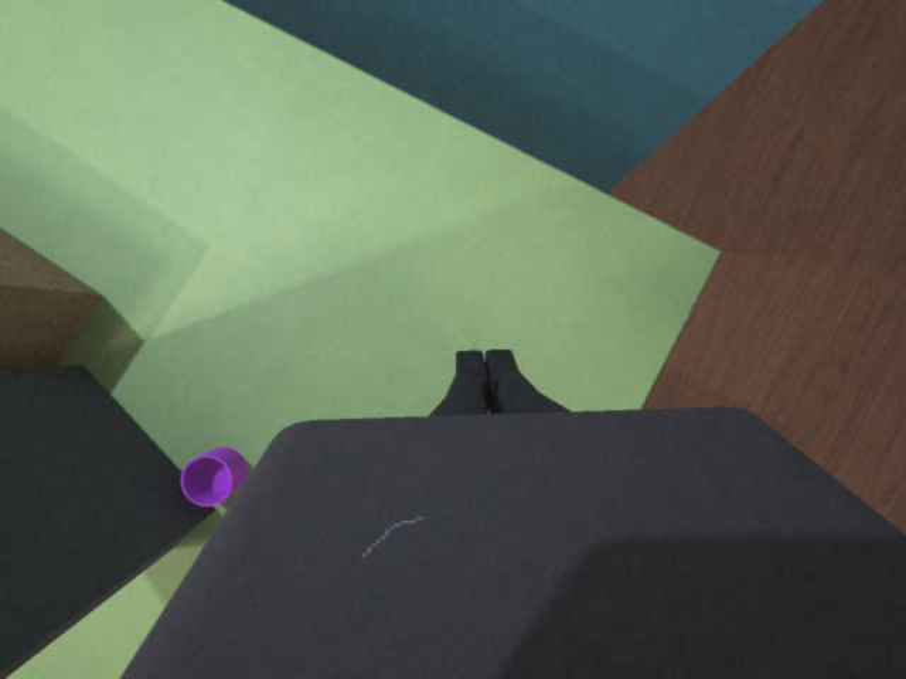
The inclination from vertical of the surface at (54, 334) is 0 degrees.
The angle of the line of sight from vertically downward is 1 degree.
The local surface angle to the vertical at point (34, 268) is 0 degrees.
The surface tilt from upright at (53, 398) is 0 degrees.
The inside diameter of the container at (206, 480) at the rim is 3 centimetres.
